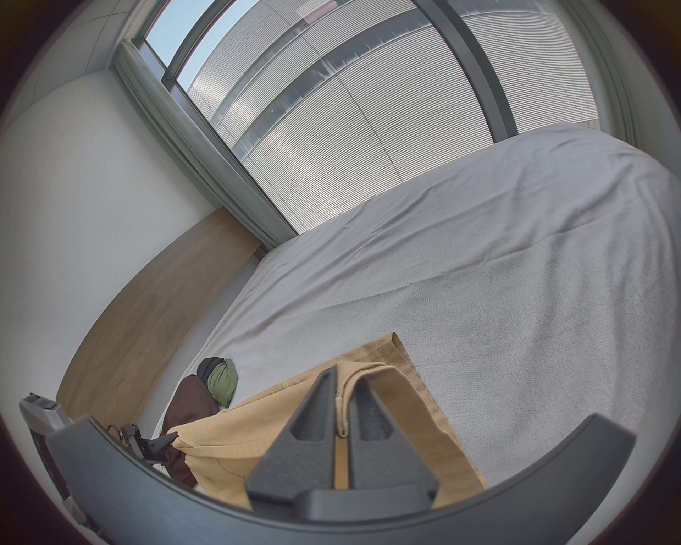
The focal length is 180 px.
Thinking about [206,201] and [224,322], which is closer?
[224,322]

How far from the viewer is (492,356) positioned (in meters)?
0.16

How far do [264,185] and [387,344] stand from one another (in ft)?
3.98

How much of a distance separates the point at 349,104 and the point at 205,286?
121.6 cm

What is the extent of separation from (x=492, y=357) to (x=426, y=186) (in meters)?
0.62

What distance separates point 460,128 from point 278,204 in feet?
3.77

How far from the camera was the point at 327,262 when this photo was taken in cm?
59.3

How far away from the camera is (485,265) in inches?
9.65

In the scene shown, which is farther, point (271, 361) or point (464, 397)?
point (271, 361)

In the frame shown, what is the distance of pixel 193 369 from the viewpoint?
580mm

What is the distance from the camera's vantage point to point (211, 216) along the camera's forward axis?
3.328ft

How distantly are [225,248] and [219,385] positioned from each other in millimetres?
904

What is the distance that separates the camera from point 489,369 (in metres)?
0.15

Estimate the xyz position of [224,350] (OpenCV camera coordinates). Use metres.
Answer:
(-0.412, 0.278, 0.559)

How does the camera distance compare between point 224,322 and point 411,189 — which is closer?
point 411,189

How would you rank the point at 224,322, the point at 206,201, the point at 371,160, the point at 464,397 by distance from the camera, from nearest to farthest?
the point at 464,397, the point at 224,322, the point at 371,160, the point at 206,201

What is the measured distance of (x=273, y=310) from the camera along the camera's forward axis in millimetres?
557

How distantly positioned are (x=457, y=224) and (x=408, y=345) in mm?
285

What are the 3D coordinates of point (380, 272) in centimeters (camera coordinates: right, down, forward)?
(8.8, -0.1, 39.5)

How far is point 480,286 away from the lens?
9.02 inches

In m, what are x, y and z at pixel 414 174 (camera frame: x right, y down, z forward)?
(0.396, -0.524, 0.872)

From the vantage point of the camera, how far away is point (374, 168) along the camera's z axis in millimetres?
903

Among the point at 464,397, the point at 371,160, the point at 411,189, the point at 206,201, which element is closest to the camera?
the point at 464,397
